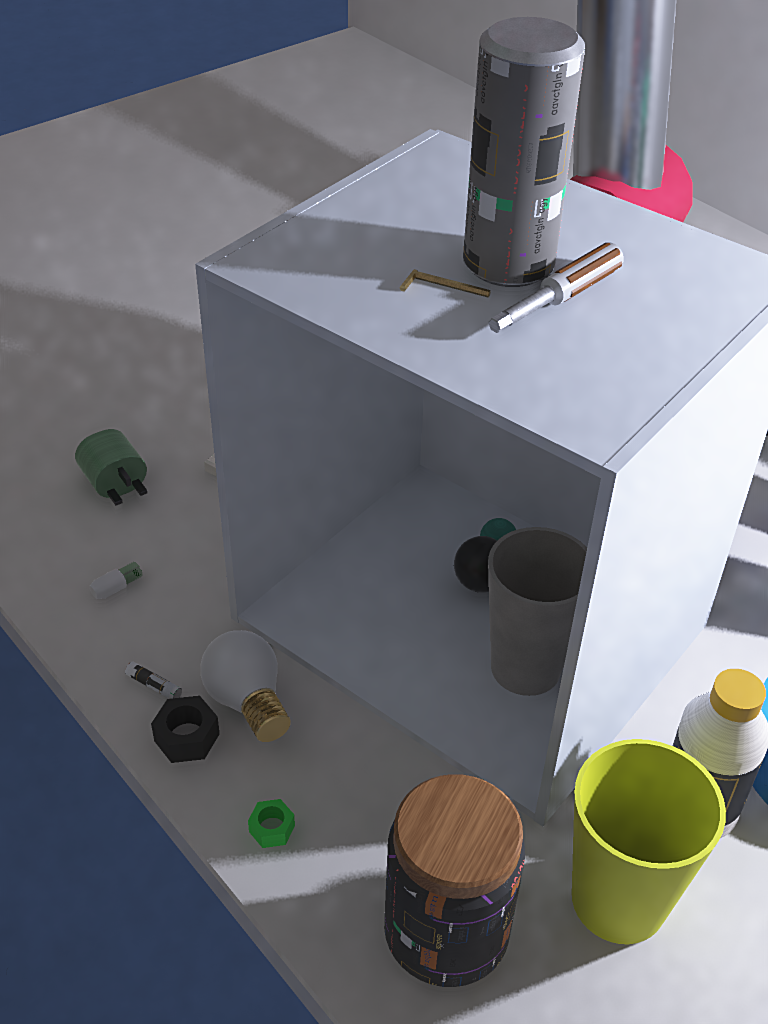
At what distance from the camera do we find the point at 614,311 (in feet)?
2.17

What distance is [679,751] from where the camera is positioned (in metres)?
0.69

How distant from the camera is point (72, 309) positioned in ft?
3.89

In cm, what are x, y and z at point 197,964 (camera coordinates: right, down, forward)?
(-22.0, 53.3, 141.3)

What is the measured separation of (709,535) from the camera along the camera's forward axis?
77.7cm

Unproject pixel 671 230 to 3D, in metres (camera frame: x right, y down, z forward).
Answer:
(0.174, -0.170, 0.726)

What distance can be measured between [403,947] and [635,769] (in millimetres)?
169

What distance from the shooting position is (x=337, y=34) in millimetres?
1688

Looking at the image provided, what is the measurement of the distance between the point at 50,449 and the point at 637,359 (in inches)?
22.96

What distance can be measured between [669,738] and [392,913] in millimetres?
255

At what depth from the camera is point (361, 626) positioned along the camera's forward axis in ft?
2.91

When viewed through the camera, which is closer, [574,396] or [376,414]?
[574,396]

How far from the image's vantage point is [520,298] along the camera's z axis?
0.67 meters

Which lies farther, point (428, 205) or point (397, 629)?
point (397, 629)

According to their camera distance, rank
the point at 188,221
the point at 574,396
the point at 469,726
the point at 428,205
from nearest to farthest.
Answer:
the point at 574,396
the point at 428,205
the point at 469,726
the point at 188,221

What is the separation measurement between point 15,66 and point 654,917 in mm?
3087

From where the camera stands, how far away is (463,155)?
790 millimetres
